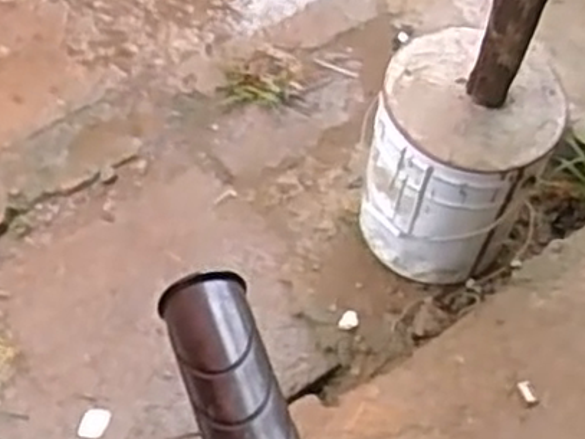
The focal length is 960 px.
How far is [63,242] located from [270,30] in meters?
0.656

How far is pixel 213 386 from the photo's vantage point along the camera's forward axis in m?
0.351

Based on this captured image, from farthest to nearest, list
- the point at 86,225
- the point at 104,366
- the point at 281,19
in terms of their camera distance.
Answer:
the point at 281,19 → the point at 86,225 → the point at 104,366

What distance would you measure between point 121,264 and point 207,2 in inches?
27.43

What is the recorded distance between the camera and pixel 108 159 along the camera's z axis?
6.433 ft

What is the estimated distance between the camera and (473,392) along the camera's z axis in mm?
1433

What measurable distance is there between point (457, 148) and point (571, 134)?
0.435 metres

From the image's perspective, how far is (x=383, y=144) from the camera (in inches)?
60.59

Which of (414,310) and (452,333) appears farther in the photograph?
(414,310)

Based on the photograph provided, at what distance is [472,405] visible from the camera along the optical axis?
141.8cm

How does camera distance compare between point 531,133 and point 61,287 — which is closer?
point 531,133

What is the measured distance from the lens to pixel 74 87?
6.649 ft

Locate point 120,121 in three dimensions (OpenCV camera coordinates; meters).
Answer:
(-0.354, -0.202, 2.014)

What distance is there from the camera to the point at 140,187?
192.4 centimetres

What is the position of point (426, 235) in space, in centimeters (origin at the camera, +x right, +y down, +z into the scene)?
(22.5, 2.7, 159.4)

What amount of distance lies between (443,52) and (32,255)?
84.2 cm

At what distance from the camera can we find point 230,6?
216.9 cm

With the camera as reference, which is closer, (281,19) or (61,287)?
(61,287)

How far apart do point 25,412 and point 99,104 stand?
685 millimetres

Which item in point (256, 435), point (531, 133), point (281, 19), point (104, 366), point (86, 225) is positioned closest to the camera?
point (256, 435)

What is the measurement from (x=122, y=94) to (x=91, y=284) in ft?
1.505

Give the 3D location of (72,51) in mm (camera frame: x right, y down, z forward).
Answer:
(-479, -368, 2147)

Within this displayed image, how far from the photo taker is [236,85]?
202.7 centimetres
